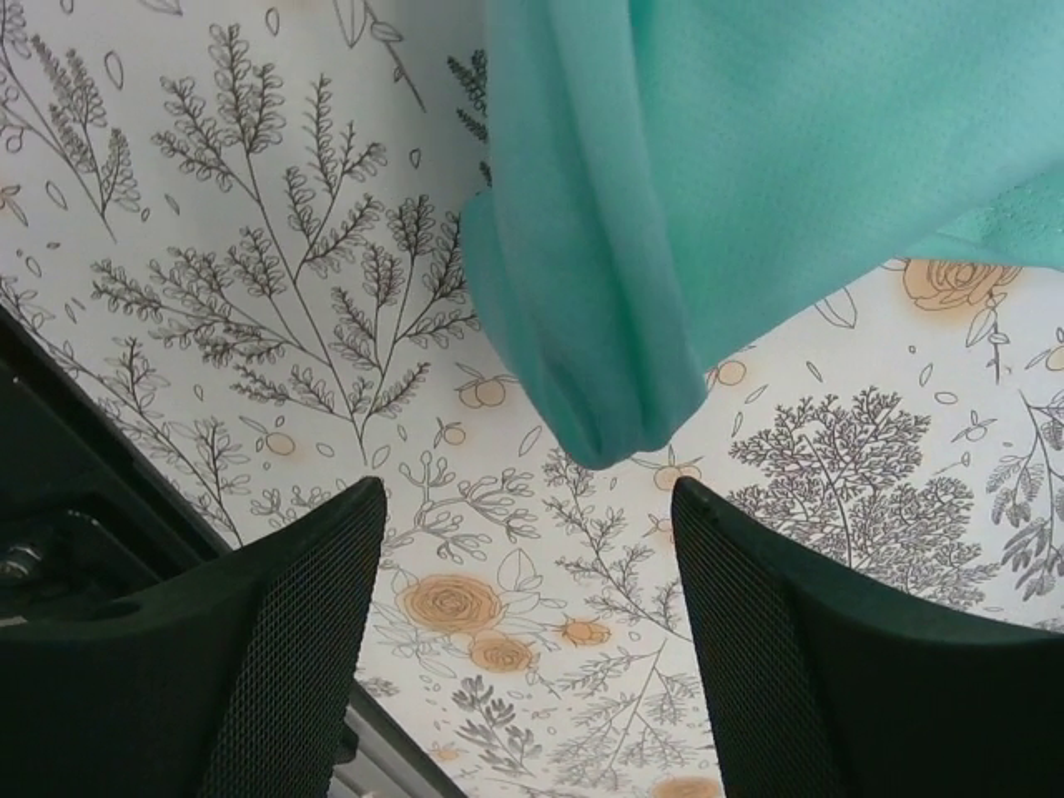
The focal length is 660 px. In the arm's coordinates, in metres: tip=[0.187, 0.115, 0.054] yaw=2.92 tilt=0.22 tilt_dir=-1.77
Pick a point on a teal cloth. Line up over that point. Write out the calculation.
Teal cloth: at (710, 236)
Where the gripper would land: (529, 376)
Offset right in the image ~ 0.030 m
Offset up in the image ~ 0.064 m
Image right, in the arm's axes = (cos(yaw), sin(yaw)) = (cos(2.92), sin(2.92)) = (-0.976, 0.220)
Image up, in the arm's axes = (-sin(yaw), cos(yaw)) = (-0.220, -0.976)
Move = offset right * image right + offset up * image up = 0.030 * (-0.976, 0.220) + 0.064 * (-0.220, -0.976) = (-0.043, -0.056) m
Goal = tip + move = (0.187, 0.115) + (-0.043, -0.056) = (0.144, 0.059) m
Distance to move = sqrt((-0.043)**2 + (-0.056)**2) = 0.071 m
Lined up before the move (within 0.02 m)? 0.071 >= 0.02, so no
